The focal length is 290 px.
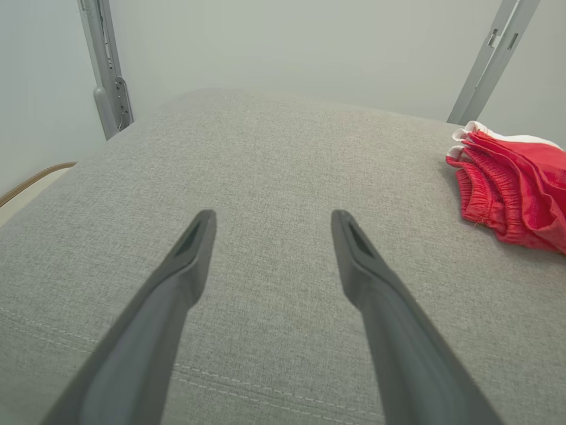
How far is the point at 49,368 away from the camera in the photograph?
0.183 metres

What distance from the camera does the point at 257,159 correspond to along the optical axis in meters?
0.317

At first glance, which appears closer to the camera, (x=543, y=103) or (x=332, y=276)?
(x=332, y=276)

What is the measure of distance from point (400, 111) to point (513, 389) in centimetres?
72.3

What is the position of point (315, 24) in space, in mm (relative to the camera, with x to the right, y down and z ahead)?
(79, -453, 677)

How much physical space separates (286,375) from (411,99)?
30.47 inches

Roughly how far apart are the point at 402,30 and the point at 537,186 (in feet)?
1.892

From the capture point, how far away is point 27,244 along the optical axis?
0.705 ft

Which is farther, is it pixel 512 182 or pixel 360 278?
pixel 512 182

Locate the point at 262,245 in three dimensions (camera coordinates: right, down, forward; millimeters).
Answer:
(-17, 27, 233)

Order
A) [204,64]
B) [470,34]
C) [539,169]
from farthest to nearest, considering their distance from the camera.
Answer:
[204,64] → [470,34] → [539,169]

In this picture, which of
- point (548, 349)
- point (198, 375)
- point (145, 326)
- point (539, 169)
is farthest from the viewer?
point (539, 169)

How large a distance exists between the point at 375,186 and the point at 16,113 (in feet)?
2.118

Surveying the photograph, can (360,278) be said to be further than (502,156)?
No

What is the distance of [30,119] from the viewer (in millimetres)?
521

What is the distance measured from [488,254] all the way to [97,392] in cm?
29.0

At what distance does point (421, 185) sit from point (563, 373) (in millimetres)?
185

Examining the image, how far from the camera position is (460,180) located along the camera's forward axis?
303 millimetres

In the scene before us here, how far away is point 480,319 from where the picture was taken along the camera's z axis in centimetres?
21.3

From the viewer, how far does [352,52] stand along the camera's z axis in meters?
0.705

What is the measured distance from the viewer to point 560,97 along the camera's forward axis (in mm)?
702

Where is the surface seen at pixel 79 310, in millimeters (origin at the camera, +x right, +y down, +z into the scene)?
(-141, 69, 189)

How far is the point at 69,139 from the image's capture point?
64.2cm
